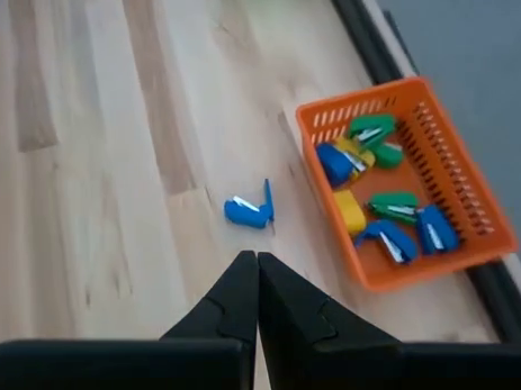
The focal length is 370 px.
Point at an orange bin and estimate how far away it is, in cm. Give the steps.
Location: (438, 173)
Edges: (367, 88), (439, 274)
Span in the image = sqrt((439 - 367)^2 + (274 - 88)^2) = 199 px
Actual span ≈ 15.2 cm
Distance = focal length * actual span / span in the image = 370 * 15.2 / 199 = 28.3 cm
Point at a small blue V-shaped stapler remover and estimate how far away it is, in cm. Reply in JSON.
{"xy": [248, 215], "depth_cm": 30.9}
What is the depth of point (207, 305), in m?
0.071
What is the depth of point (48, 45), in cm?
40.4
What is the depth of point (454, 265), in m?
0.245
